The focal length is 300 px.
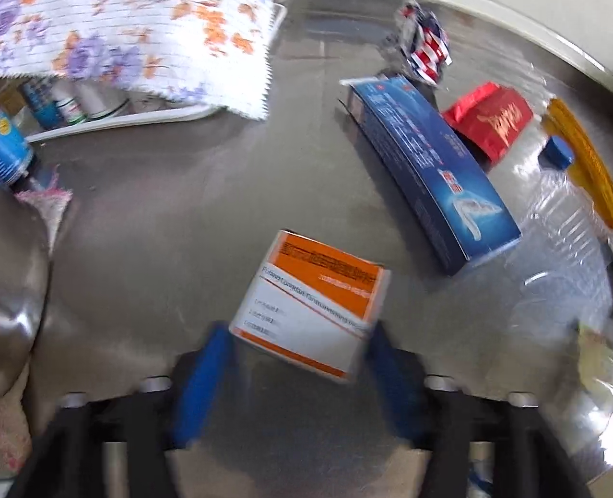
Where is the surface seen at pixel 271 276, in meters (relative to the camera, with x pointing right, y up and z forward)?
(-0.015, -0.011, 0.121)

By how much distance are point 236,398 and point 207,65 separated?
196mm

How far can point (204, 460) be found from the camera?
3.89 inches

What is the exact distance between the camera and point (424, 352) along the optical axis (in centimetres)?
12.4

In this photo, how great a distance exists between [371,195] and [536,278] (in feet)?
0.387

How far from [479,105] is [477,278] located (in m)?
0.151

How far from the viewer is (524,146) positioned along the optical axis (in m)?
0.198

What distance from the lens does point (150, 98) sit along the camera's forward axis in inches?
6.96

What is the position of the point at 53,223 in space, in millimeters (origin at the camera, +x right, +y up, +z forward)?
(-173, 18, 145)

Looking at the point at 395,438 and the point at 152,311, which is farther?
the point at 152,311

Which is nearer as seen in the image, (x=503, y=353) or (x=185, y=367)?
(x=185, y=367)

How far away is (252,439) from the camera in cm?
10.5

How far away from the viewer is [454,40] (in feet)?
0.985

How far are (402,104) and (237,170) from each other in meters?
0.111

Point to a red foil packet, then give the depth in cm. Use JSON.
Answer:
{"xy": [493, 122], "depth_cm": 18.2}

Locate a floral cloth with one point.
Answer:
[109, 19]

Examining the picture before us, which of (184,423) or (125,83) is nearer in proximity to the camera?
(184,423)

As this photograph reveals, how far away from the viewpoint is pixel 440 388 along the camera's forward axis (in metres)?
0.072

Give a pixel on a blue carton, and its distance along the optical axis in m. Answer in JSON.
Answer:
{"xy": [435, 168], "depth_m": 0.138}

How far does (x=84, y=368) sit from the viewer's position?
4.41 inches
